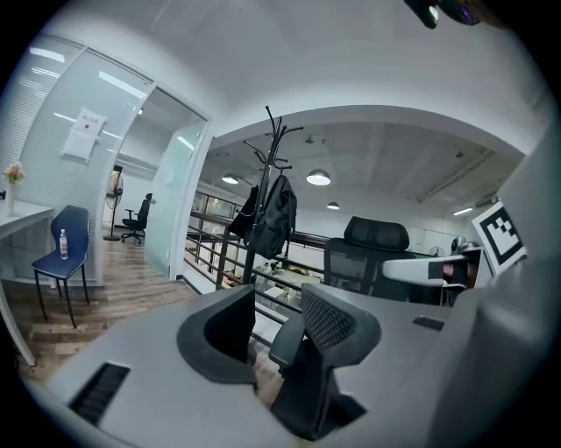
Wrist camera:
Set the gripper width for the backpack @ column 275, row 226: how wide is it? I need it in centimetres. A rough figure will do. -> 16
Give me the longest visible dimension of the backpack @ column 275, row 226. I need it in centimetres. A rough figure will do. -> 36
